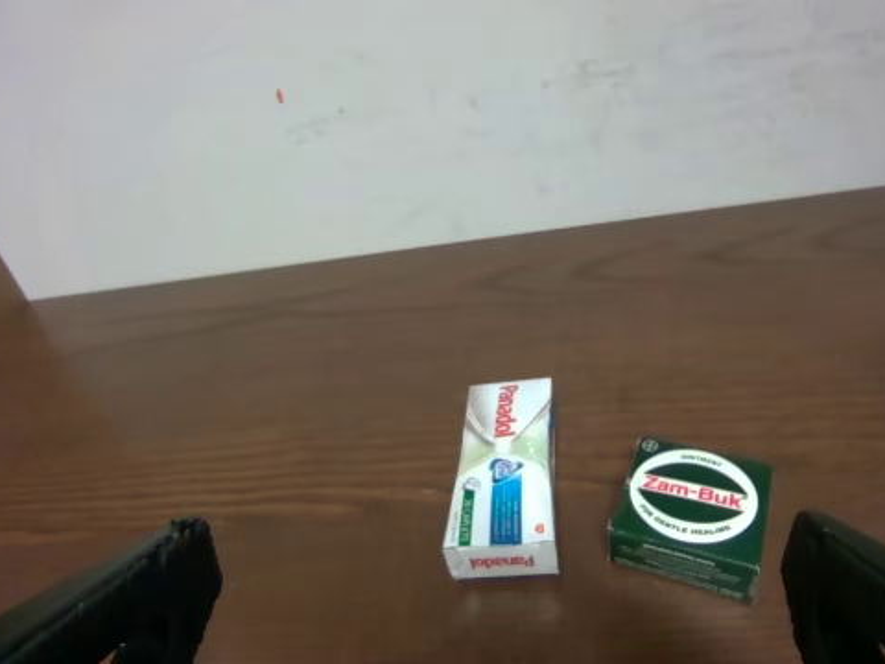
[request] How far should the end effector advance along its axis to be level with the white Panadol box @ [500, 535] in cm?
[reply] approximately 13.0 cm
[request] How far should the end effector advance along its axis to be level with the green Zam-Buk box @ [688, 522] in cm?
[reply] approximately 12.7 cm
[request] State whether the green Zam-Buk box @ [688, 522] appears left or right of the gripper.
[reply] right
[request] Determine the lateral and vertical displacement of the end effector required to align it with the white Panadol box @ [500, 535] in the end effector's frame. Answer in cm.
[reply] right 0.8 cm; down 12.7 cm
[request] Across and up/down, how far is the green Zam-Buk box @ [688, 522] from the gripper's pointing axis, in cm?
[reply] right 8.9 cm; down 11.6 cm
